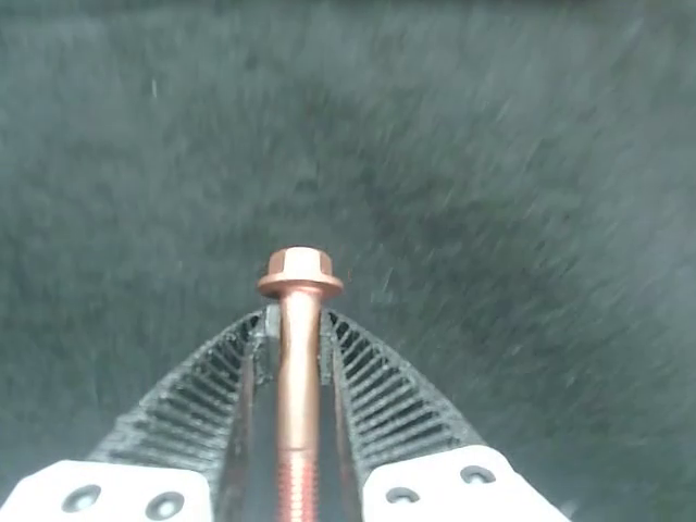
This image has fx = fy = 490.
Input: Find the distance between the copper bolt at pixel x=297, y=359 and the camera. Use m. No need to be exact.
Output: 0.12 meters
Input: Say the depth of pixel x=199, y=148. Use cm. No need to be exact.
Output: 13 centimeters
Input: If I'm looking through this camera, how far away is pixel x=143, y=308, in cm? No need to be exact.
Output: 13 centimeters
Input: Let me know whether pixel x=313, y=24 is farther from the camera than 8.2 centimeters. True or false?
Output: true
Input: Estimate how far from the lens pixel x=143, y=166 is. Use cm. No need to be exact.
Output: 13 centimeters
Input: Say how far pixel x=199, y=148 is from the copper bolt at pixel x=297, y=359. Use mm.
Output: 63 millimeters
